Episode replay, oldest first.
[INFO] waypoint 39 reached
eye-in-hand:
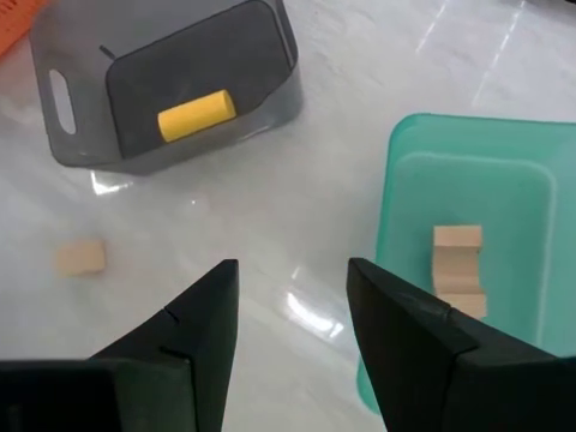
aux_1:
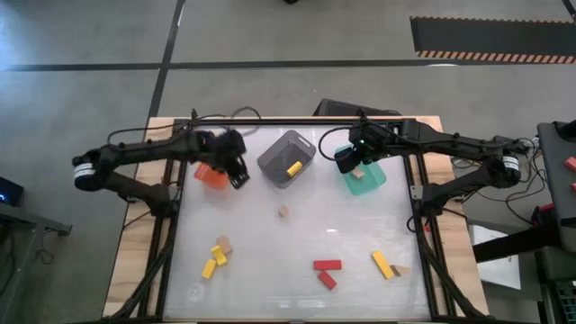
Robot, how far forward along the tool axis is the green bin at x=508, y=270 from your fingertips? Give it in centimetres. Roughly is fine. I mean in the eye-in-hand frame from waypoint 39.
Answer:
15
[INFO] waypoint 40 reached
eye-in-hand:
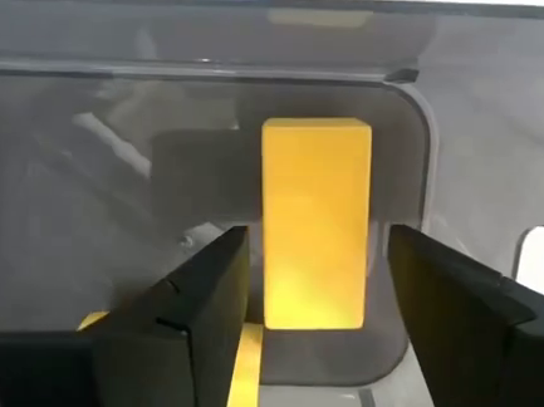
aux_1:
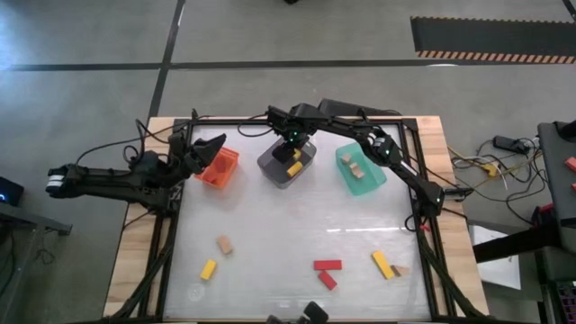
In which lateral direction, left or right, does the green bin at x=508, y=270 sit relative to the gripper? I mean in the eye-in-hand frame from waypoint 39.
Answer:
right
